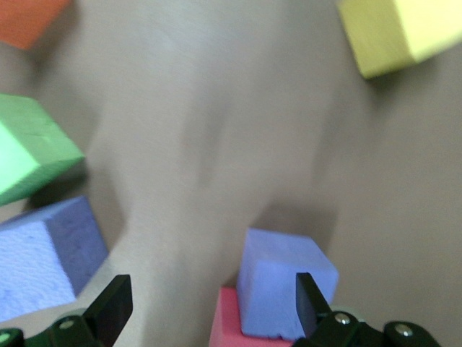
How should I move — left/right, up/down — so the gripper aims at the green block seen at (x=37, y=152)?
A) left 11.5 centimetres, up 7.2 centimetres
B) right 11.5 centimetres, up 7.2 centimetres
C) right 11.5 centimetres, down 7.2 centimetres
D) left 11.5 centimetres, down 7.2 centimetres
A
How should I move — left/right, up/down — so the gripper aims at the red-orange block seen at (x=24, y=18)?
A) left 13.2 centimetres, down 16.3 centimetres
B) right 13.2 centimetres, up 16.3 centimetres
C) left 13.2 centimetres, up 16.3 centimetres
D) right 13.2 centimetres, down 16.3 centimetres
C
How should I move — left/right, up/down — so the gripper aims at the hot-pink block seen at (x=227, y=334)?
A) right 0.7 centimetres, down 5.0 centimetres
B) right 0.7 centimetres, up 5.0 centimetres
A
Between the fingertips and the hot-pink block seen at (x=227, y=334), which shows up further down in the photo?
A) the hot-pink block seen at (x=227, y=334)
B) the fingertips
A
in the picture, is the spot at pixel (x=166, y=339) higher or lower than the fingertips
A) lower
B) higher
A
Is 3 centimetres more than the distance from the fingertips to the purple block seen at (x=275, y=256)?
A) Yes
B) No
B
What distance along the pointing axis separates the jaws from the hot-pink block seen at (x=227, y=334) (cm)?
1.8 centimetres
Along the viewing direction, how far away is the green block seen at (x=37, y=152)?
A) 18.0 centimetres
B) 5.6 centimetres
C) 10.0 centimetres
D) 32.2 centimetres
A
